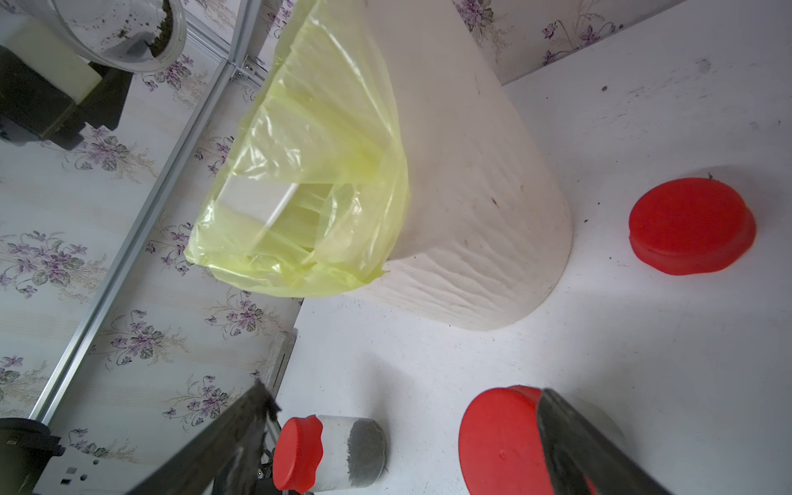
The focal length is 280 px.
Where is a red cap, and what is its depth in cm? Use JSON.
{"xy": [501, 456], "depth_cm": 15.6}
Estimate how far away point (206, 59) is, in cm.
67.6
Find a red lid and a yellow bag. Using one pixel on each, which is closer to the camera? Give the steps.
Red lid: at (691, 220), depth: about 21.1 cm
Yellow bag: at (317, 135), depth: about 11.8 cm
Comparison: 11.8 < 21.1
Closer: yellow bag
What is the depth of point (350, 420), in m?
0.37
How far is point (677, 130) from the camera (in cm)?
26.6
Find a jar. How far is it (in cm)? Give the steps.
Pixel: (331, 451)
Edges: (274, 454), (386, 454)
Size in pixels = 386 - 274 = 112 px
Physical size: about 14.0 cm
Depth = focal length * physical size / size in pixels = 280 * 14.0 / 112 = 35.0 cm
